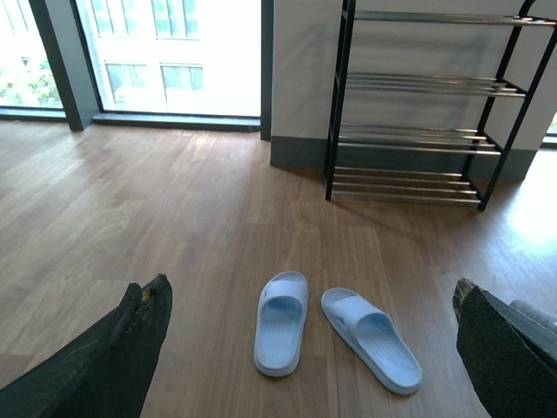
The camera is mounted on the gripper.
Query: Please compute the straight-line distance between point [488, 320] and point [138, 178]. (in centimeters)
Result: 124.0 cm
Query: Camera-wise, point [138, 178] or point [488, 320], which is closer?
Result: point [488, 320]
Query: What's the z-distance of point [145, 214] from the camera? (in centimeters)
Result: 100.3 cm
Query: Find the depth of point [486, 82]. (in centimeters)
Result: 104.9 cm
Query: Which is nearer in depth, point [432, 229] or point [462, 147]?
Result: point [432, 229]
